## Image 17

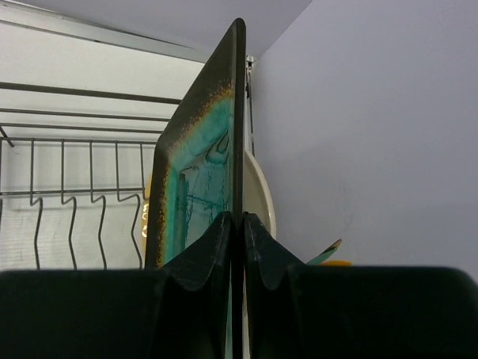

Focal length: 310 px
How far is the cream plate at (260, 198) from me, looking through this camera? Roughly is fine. Roughly 26cm from the viewpoint.
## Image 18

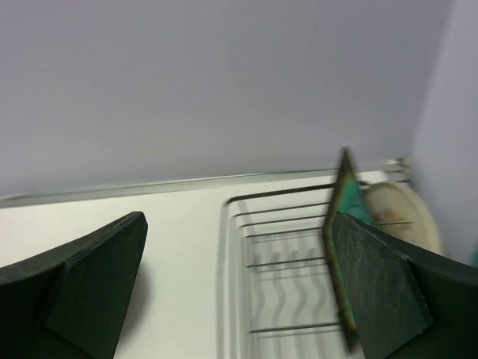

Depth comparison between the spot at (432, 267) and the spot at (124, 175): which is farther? The spot at (124, 175) is farther.
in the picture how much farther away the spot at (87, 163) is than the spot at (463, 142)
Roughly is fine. The spot at (87, 163) is farther by 26cm.
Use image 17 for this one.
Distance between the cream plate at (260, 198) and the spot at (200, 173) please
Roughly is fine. Around 9cm.
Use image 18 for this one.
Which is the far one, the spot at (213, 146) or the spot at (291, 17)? The more distant is the spot at (213, 146).
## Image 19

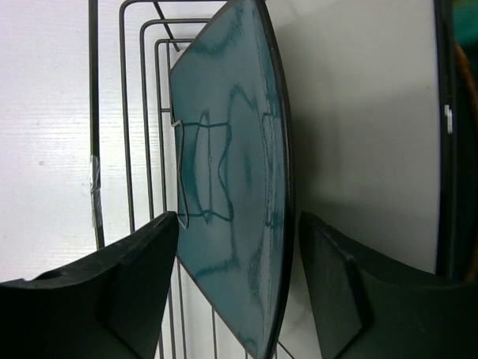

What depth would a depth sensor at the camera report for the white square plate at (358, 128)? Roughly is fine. Roughly 12cm from the viewpoint.
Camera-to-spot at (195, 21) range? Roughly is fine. Around 27cm.
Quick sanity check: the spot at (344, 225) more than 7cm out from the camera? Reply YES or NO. YES
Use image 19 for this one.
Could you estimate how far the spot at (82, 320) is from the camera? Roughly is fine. It's 6cm away.
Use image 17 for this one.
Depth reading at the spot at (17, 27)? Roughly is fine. Approximately 38cm.
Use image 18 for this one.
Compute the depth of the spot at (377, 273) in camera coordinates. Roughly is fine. Looks like 10cm.
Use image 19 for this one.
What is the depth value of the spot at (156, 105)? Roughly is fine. 30cm.
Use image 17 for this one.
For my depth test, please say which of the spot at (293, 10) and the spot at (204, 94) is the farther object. I'd go with the spot at (293, 10).
